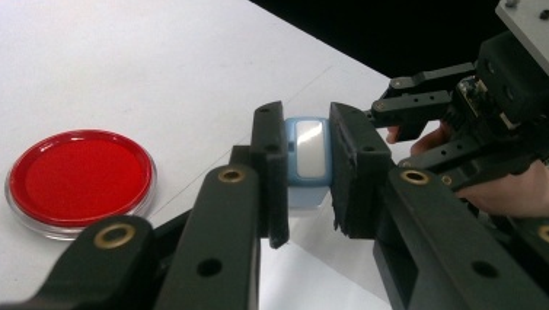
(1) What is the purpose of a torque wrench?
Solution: It tightens a fastener to a specified torque.
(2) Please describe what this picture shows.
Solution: A black gripper holds a light blue and white object above a pale tabletop, with a round red item to the left and a hand near a second black mechanism to the right.
(3) What's nearer the camera in this picture, the surface at [31, 165] or the surface at [77, 88]?
Solution: Closer: the surface at [31, 165]
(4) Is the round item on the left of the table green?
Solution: No, it is red.
(5) Estimate the extra distance from the camera to the surface at [201, 105] compared with the surface at [12, 287].
Solution: 14.0 centimeters behind.
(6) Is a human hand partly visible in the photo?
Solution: Yes, on the right side.
